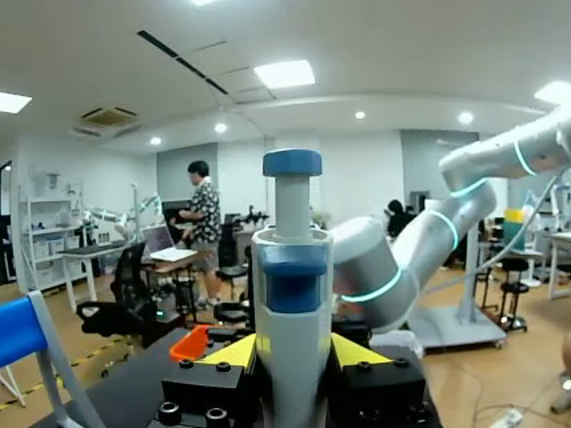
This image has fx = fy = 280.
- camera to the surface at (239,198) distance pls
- About 572 centimetres.
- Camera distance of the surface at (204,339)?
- About 61 centimetres.
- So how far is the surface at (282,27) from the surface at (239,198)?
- About 399 centimetres.
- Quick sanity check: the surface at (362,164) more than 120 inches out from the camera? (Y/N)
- Y.
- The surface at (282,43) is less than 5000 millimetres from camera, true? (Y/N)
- Y.
